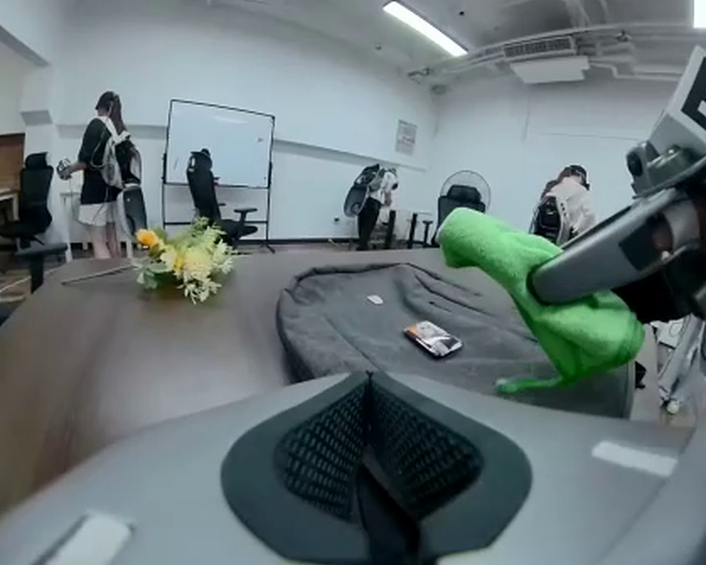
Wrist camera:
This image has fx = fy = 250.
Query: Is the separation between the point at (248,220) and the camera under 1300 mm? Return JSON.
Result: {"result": false}
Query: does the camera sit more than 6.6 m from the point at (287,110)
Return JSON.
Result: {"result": false}
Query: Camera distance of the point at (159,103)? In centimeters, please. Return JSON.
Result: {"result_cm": 202.9}
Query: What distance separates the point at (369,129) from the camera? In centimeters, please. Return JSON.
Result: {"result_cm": 342.4}
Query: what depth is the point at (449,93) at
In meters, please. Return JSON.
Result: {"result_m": 3.561}
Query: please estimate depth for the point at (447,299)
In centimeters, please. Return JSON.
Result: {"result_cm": 40.1}
